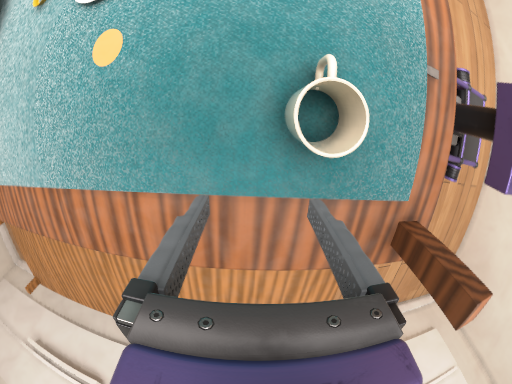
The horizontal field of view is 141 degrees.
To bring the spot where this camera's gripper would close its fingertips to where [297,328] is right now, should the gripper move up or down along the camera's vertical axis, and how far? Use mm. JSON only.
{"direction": "down", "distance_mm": 26}

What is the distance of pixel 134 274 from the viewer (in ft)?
2.42

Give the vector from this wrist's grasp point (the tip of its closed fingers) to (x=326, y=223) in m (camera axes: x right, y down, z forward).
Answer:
(0.043, 0.008, -0.041)

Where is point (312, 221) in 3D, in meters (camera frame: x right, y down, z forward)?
(0.043, 0.022, 0.153)

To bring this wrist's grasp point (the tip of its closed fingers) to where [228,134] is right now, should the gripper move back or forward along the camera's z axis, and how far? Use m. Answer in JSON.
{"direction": "forward", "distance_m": 0.121}

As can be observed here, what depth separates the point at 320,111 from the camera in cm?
27.6

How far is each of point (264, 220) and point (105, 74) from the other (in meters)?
0.38

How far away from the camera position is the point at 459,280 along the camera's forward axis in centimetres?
18.2

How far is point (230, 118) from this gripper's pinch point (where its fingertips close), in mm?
166

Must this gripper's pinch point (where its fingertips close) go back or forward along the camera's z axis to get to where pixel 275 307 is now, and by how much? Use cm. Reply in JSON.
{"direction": "back", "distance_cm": 11.2}

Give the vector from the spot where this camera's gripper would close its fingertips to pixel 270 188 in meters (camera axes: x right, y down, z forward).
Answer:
(0.020, -0.017, 0.152)

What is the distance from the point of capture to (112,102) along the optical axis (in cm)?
26.2

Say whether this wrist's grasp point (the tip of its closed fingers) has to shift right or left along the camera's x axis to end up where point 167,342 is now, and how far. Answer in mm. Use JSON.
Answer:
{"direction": "left", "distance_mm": 26}

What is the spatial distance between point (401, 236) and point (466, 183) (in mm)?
1747

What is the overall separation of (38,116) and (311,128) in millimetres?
564

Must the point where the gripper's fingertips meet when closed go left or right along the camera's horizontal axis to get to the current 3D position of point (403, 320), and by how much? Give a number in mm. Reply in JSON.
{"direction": "right", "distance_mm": 54}

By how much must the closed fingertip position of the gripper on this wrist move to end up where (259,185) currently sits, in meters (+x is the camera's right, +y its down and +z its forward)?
(0.003, -0.022, 0.150)

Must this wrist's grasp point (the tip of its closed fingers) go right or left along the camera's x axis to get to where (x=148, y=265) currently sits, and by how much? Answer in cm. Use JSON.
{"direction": "left", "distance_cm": 5.2}

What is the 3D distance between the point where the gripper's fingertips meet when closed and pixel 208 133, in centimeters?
17.0

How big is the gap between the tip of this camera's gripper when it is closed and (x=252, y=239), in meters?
0.21
